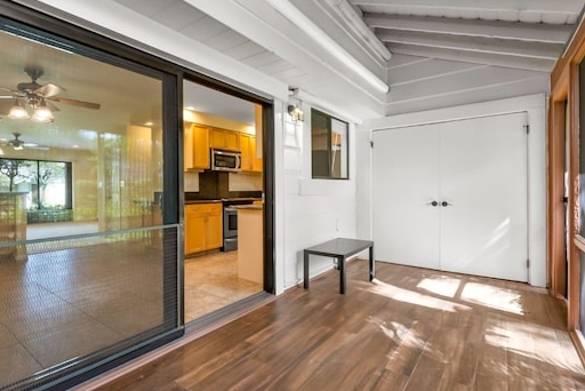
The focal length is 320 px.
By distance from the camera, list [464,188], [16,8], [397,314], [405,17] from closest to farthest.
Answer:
1. [16,8]
2. [397,314]
3. [405,17]
4. [464,188]

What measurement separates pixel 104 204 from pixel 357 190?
3.87 m

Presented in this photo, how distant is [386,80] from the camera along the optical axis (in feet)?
15.6

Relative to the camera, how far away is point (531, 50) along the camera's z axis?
344 cm

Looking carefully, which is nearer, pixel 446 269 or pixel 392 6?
pixel 392 6

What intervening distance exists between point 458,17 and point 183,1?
2.91m

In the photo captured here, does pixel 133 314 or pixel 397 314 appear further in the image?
pixel 397 314

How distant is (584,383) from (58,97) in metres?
3.50

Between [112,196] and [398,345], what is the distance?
2.30 meters

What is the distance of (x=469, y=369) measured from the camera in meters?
2.14

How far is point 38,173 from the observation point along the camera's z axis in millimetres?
1658

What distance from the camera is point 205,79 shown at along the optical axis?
260 cm

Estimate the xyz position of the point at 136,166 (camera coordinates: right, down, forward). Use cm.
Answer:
(-109, -20, 213)

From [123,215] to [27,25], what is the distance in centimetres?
118

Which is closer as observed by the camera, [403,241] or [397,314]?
[397,314]

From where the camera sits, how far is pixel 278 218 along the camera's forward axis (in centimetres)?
346

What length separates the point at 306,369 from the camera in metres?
2.09

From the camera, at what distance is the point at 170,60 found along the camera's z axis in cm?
226

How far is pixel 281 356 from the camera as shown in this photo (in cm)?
224

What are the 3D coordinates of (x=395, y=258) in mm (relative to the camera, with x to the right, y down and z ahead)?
(1518, 941, 4851)

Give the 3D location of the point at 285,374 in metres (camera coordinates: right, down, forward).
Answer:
(-0.05, 1.13, 2.02)

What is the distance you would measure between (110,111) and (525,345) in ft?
11.1

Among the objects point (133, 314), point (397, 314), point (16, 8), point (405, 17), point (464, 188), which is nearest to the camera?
point (16, 8)
